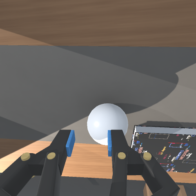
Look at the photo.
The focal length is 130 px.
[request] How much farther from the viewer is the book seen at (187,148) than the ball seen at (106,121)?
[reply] About 2.7 inches.
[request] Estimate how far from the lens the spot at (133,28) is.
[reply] About 4.9 inches.
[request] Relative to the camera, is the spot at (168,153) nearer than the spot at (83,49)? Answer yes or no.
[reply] No.
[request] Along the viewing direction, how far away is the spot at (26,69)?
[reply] About 6.8 inches.
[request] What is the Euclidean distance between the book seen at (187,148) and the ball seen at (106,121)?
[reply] About 6.9 inches.
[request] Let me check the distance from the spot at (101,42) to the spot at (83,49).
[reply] About 0.8 inches.
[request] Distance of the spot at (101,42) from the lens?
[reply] About 5.5 inches.
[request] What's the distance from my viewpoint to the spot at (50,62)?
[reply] About 6.3 inches.
